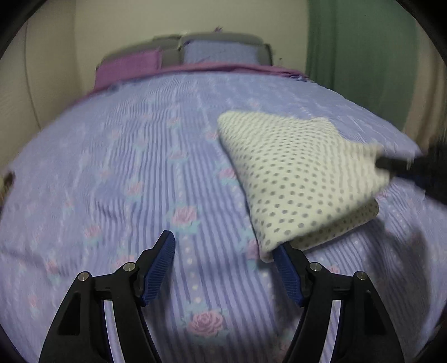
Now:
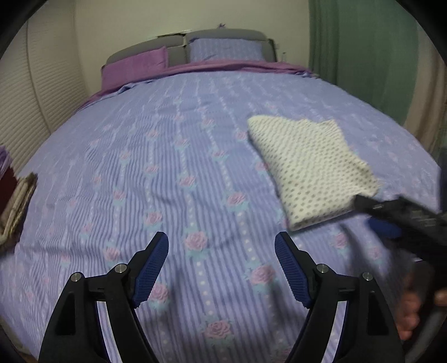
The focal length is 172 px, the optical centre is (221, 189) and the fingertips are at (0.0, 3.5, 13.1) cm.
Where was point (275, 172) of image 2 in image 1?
[245, 178]
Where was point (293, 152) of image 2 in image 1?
[271, 150]
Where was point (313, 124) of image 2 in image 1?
[302, 121]
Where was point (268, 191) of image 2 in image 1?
[233, 206]
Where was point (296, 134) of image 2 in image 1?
[278, 130]
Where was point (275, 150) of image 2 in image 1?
[246, 148]
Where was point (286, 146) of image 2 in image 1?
[262, 143]
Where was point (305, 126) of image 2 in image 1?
[292, 123]
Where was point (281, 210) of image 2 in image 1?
[249, 233]
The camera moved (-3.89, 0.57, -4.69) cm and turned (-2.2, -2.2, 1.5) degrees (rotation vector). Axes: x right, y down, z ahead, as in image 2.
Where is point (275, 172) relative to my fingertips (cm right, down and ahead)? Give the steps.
Match in image 1: (245, 178)
Lens distortion: too large to triangulate
Depth ≈ 20.2 cm
Right of the camera ≈ 6.6 cm
Down from the camera ≈ -2.1 cm
Offset = (right, down, depth) - fingertips = (6.6, -2.1, 20.2) - (0.0, 3.5, 13.1) = (6.6, -5.6, 7.1) cm
Between the fingers? no
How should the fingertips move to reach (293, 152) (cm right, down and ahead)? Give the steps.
Match in image 1: (271, 150)
Lens distortion: too large to triangulate
Depth ≈ 21.3 cm
Right of the camera ≈ 9.7 cm
Down from the camera ≈ -4.9 cm
Offset = (right, down, depth) - fingertips = (9.7, -4.9, 21.3) - (0.0, 3.5, 13.1) = (9.7, -8.4, 8.2) cm
Between the fingers? no
